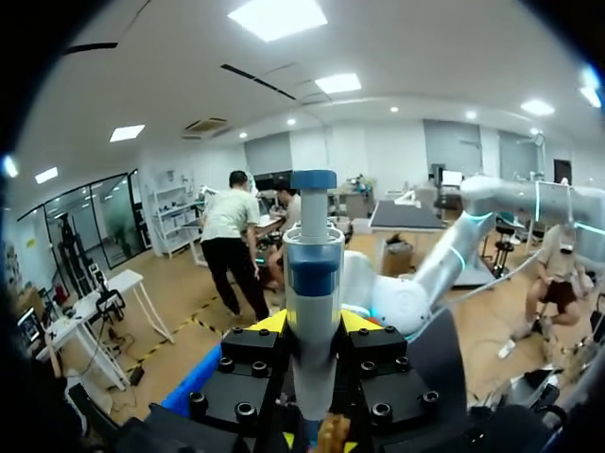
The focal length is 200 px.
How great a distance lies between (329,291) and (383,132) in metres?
5.359

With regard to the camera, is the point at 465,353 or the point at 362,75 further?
the point at 362,75

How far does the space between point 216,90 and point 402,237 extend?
374.7 cm

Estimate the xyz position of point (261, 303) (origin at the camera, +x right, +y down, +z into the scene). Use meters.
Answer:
(-0.440, 0.593, 1.655)

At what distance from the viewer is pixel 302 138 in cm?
512.4

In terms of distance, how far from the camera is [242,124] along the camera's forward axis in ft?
12.416

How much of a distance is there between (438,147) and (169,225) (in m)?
6.700

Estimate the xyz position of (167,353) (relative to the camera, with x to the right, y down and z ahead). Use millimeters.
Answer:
(-1339, 1097, 1266)

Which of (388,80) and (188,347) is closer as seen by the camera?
(188,347)

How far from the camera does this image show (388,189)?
190.84 inches

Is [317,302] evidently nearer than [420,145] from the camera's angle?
Yes

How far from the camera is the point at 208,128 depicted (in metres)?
3.554

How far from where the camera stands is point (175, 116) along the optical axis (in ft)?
7.462

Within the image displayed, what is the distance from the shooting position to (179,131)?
10.005 ft

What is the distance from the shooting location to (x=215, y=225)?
4.665 ft

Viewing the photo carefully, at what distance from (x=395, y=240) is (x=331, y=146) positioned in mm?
3411

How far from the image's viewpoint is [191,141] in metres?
4.122
